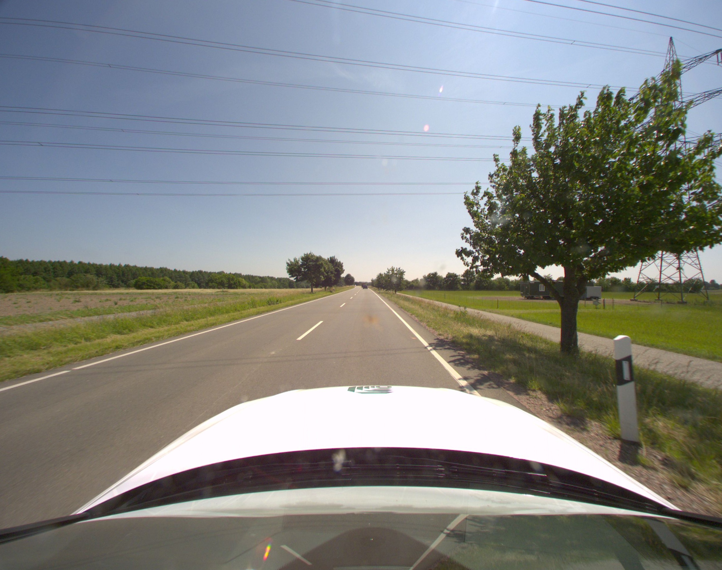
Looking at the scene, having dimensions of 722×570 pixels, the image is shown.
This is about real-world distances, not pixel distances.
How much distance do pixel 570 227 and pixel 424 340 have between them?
446 centimetres

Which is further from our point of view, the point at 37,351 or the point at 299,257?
the point at 299,257

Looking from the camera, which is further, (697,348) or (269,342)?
(697,348)

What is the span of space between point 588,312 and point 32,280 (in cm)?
12153

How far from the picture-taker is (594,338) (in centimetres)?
1218

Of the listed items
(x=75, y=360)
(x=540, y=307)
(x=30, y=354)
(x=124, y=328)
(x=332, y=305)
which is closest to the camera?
(x=75, y=360)

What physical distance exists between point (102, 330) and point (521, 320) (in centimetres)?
2157

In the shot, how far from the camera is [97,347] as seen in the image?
683 cm

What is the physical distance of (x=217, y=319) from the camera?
1263 cm

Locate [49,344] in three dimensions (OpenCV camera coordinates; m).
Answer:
(-7.93, 1.52, 6.76)

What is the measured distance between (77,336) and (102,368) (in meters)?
3.82

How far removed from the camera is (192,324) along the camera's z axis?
35.8 feet

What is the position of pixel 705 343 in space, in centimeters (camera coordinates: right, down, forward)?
(1385, 243, 1101)

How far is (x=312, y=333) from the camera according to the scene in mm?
8876

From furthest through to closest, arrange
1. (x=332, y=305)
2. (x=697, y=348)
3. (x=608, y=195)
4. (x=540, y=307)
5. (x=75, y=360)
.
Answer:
(x=540, y=307), (x=332, y=305), (x=697, y=348), (x=75, y=360), (x=608, y=195)

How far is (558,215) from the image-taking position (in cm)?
687

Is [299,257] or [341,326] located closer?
[341,326]

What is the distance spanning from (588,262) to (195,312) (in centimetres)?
1541

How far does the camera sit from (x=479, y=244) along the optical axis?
856 cm

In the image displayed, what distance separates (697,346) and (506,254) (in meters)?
10.6

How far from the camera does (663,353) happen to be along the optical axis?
945 cm

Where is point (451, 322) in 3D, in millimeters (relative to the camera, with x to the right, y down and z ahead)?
(3422, 1541, 10863)

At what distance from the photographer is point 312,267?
141 ft
